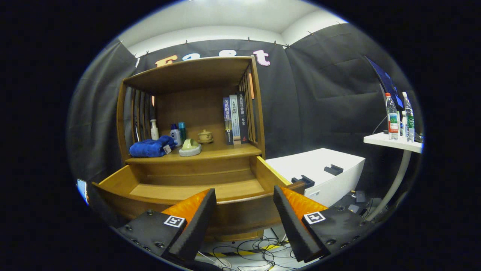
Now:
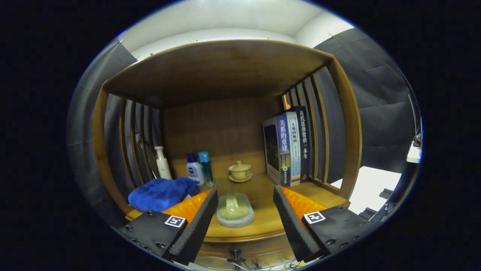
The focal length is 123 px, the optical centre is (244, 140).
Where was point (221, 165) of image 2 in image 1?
[193, 133]
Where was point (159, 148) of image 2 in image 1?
[153, 121]
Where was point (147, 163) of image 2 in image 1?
[145, 131]
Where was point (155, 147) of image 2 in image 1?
[151, 120]
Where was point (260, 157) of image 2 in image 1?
[221, 128]
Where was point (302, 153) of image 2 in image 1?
[240, 121]
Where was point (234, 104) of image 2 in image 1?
[205, 91]
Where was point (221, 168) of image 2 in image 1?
[193, 134]
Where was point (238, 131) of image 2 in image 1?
[206, 110]
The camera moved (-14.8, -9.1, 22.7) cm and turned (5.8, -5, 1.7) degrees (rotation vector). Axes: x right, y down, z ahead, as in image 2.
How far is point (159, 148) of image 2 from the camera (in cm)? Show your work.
Same point in image 1: (153, 121)
Lens distortion: too large to triangulate
Depth by eye ≈ 39.1 cm
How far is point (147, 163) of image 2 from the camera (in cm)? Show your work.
Same point in image 1: (145, 131)
Lens distortion: too large to triangulate
Depth by eye ≈ 33.4 cm
